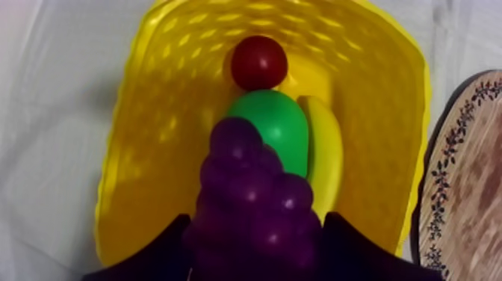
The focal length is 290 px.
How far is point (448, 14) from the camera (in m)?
0.284
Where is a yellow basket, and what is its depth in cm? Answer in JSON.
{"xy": [178, 93], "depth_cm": 24.4}
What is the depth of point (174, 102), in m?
0.242
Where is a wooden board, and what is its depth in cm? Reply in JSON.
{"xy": [457, 237], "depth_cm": 25.8}
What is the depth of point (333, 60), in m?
0.243
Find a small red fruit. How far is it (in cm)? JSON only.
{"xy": [258, 58], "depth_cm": 23.8}
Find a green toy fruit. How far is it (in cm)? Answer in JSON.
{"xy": [265, 106], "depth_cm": 21.7}
